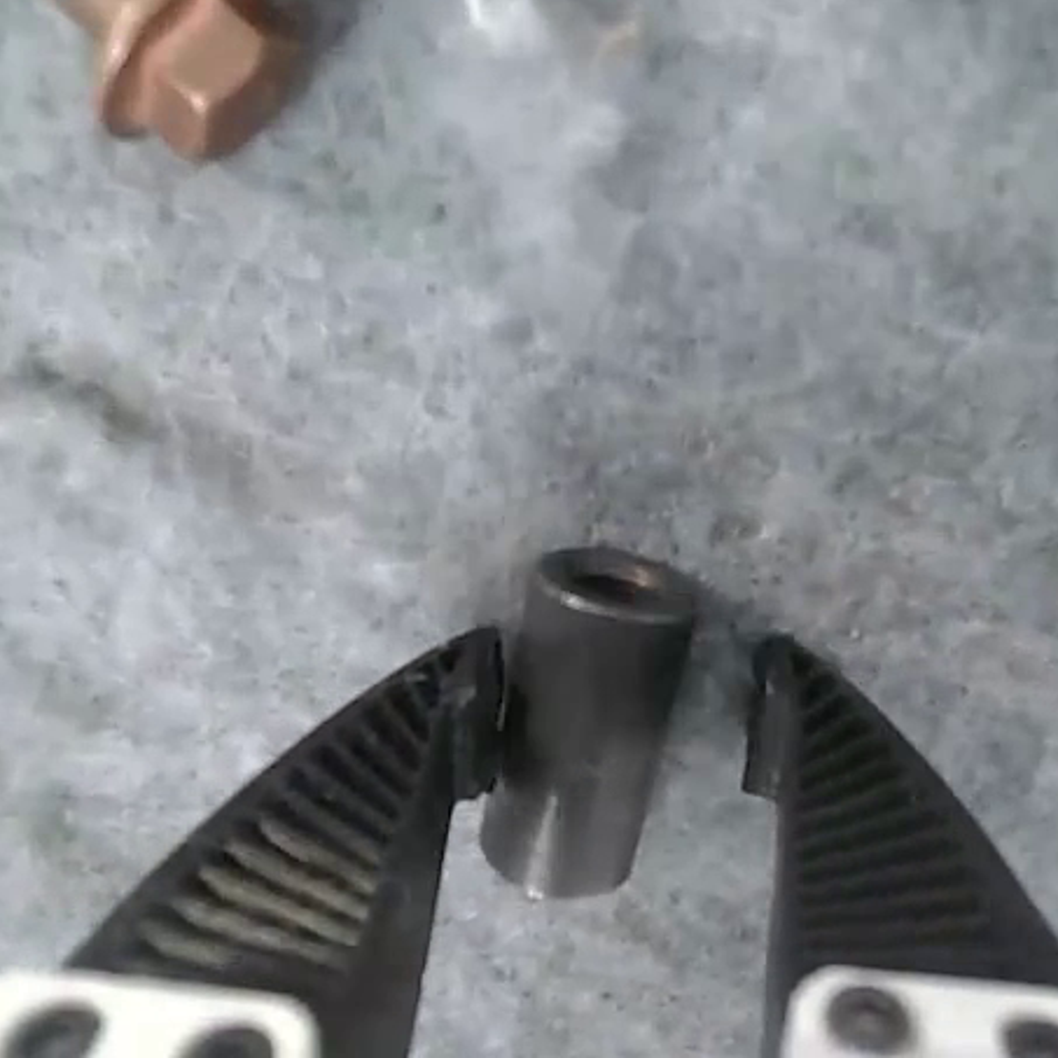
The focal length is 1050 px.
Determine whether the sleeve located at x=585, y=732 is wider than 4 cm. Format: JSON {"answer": false}
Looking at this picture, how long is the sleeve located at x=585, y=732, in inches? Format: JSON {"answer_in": 1.5}
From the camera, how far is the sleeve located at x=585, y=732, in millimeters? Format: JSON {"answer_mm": 110}
